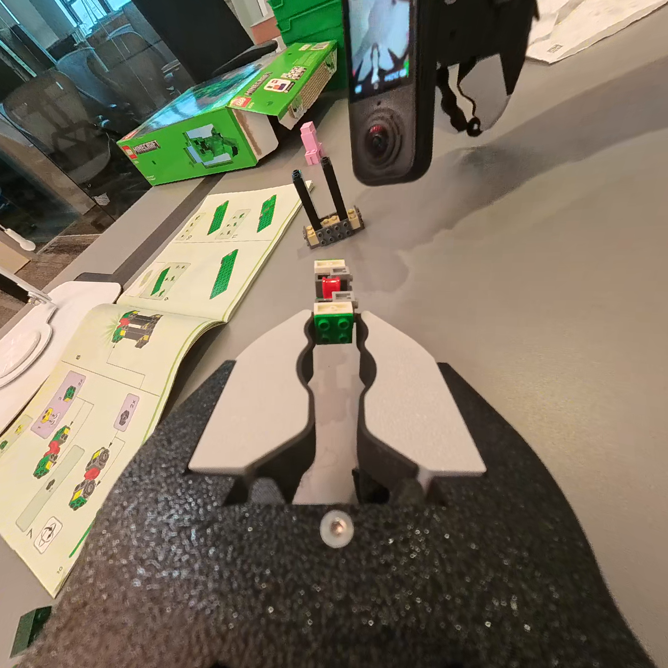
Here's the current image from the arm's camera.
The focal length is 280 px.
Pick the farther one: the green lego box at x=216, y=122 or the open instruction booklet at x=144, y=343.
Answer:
green lego box
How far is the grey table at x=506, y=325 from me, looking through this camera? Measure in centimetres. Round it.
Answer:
16
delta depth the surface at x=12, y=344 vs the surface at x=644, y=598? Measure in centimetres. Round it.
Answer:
22
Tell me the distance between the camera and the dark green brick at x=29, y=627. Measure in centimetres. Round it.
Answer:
14
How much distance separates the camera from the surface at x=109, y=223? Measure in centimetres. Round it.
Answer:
253
